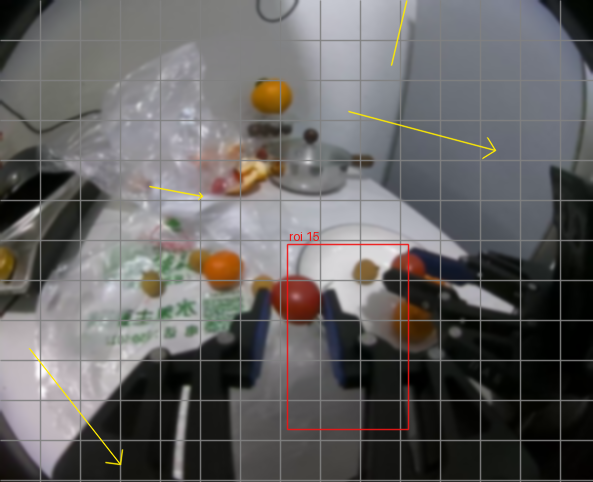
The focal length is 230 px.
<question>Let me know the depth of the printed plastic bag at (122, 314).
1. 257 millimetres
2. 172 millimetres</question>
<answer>2.</answer>
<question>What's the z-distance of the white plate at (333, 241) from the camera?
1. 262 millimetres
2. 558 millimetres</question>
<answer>1.</answer>
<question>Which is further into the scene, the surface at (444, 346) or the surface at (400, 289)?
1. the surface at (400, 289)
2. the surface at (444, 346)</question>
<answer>1.</answer>
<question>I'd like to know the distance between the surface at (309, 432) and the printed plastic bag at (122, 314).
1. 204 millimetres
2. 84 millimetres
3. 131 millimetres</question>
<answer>1.</answer>
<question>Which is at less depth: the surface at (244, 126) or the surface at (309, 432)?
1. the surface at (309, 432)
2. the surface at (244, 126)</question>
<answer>1.</answer>
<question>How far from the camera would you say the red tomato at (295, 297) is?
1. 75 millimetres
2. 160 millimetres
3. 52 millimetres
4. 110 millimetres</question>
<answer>4.</answer>
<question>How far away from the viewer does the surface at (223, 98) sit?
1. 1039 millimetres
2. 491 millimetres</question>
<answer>2.</answer>
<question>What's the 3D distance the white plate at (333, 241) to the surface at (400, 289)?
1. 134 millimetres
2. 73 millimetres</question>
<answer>1.</answer>
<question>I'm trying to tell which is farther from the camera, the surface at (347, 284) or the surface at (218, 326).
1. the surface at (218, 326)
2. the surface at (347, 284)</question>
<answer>2.</answer>
